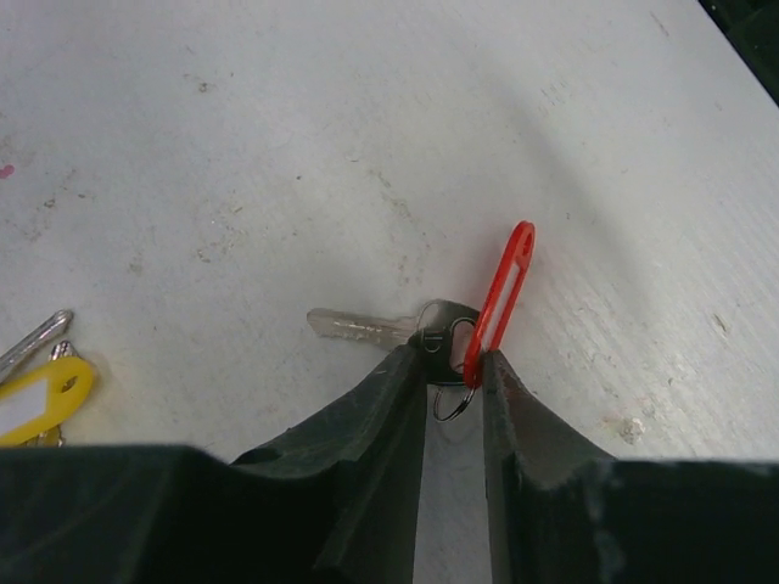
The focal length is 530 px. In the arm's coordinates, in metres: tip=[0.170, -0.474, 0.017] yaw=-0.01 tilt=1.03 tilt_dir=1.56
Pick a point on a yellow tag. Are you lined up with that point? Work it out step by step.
Yellow tag: pixel (33, 402)
Where the gripper would land, going straight down: (451, 358)
Offset right in the picture ~ -0.121 m
Offset up in the picture ~ -0.013 m
Picture right, in the arm's axes = (cos(yaw), sin(yaw)) = (cos(-0.01), sin(-0.01)) = (1.000, -0.010)
Picture up, in the arm's axes = (-sin(yaw), cos(yaw)) = (0.010, 1.000)
Move = offset right * picture right + offset up * picture up = -0.121 * (1.000, -0.010) + (-0.013) * (0.010, 1.000) = (-0.121, -0.012) m
Goal = tip + move = (0.170, -0.474) + (-0.121, -0.012) = (0.049, -0.486) m
Distance to move = sqrt((-0.121)**2 + (-0.012)**2) = 0.122 m
Lined up (within 0.02 m)? 0.122 >= 0.02, so no
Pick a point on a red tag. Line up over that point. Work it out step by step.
Red tag: pixel (509, 276)
Where the gripper would land, going straight down: (451, 358)
Offset right in the picture ~ 0.017 m
Offset up in the picture ~ 0.024 m
Picture right, in the arm's axes = (cos(yaw), sin(yaw)) = (cos(-0.01), sin(-0.01)) = (1.000, -0.010)
Picture up, in the arm's axes = (-sin(yaw), cos(yaw)) = (0.010, 1.000)
Move = offset right * picture right + offset up * picture up = 0.017 * (1.000, -0.010) + 0.024 * (0.010, 1.000) = (0.017, 0.024) m
Goal = tip + move = (0.170, -0.474) + (0.017, 0.024) = (0.187, -0.450) m
Distance to move = sqrt(0.017**2 + 0.024**2) = 0.029 m
Lined up before moving (within 0.02 m)? 0.029 >= 0.02, so no
